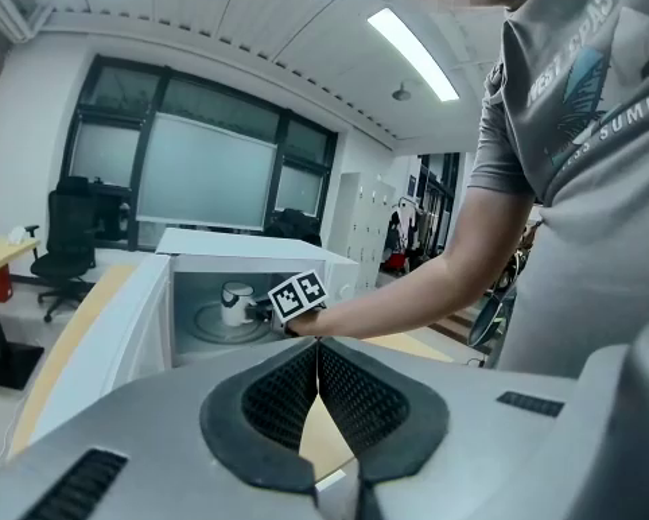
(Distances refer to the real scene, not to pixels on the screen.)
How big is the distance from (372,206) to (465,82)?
196.0cm

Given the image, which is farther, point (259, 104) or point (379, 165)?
point (379, 165)

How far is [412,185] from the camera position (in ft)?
13.337

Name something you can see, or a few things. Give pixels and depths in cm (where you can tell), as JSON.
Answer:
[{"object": "cup", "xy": [237, 301], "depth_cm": 43.4}, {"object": "open microwave", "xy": [199, 262], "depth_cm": 32.6}, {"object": "microwave door", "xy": [107, 346]}]

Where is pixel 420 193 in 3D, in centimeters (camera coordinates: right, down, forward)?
(226.3, -152.1, 436.2)

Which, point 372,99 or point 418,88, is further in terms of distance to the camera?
point 372,99

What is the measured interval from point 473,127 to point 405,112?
3.411 ft

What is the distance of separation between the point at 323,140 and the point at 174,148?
2.214m

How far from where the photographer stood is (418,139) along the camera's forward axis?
120.60 inches

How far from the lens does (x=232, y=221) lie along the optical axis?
8.292 feet

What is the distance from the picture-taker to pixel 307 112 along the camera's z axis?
2.435 metres

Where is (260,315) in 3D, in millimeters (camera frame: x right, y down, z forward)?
(-144, 129, 445)

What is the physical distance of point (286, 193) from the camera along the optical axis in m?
2.819

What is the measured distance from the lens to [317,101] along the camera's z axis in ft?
7.367

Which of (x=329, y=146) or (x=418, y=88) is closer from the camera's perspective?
(x=418, y=88)

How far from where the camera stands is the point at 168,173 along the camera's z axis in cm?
186.7

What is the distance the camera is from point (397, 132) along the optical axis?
3.112 m

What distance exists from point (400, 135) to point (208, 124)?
3167mm
